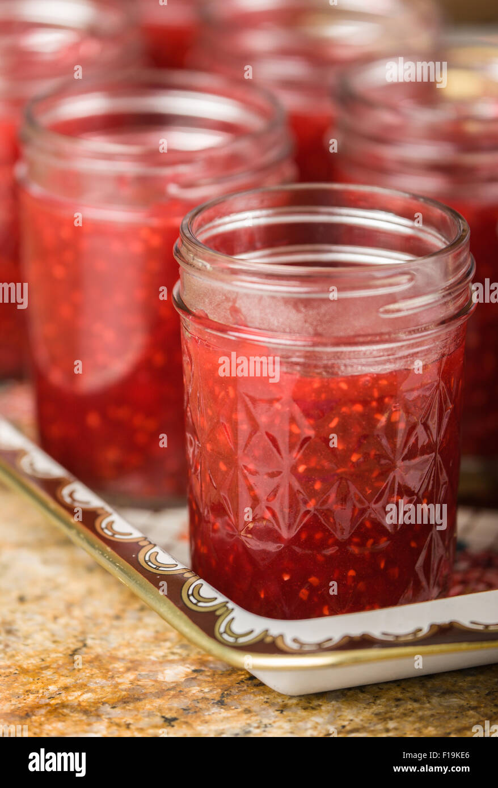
- the glass mason jar at pixel (322, 395) width estimate: 63 mm
- which nearer the glass mason jar at pixel (322, 395) vs the blurred background jar at pixel (127, 260): the glass mason jar
- max dimension of the glass mason jar at pixel (322, 395): 99 mm
